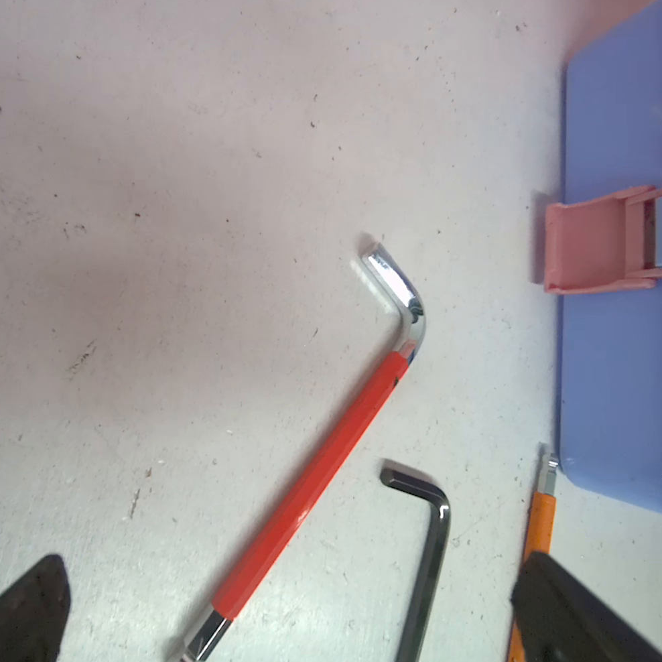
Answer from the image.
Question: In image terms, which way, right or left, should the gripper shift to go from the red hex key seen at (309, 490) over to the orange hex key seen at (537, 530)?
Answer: Right.

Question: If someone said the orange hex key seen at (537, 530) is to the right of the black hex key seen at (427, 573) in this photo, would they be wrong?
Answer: No.

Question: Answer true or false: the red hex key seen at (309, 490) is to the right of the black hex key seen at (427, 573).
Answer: False.

